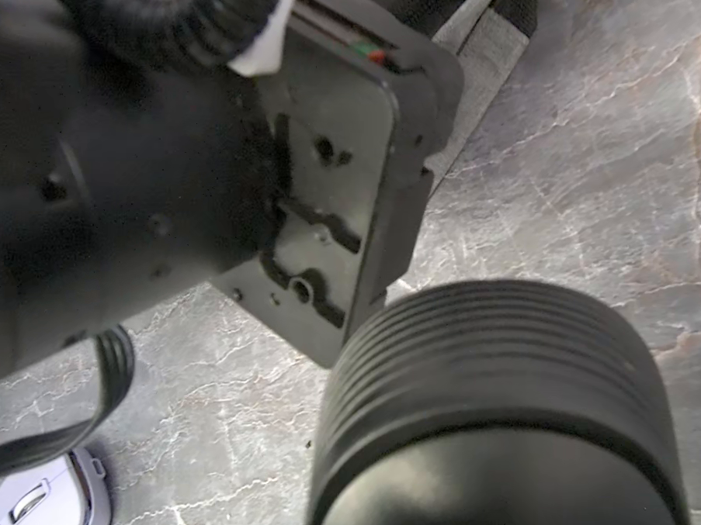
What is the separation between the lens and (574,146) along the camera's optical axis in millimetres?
167

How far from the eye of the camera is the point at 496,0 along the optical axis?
18.9 cm

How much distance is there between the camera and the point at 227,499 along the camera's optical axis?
0.255 m

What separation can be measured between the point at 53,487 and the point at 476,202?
0.255 metres

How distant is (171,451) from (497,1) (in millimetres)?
245

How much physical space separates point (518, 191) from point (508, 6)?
6.6 cm

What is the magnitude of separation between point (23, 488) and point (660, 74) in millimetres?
348

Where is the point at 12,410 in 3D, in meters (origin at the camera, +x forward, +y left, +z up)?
(0.386, 0.199, -0.086)

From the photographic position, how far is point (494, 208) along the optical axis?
184mm

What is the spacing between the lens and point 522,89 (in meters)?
0.182

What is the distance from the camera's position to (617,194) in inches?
6.11

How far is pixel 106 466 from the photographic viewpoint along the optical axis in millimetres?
317

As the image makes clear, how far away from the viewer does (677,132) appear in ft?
0.475

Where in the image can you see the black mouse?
[501, 499]

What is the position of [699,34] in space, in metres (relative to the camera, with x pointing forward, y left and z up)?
(0.144, -0.109, 0.068)

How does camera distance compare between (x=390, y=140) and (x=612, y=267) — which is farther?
(x=612, y=267)
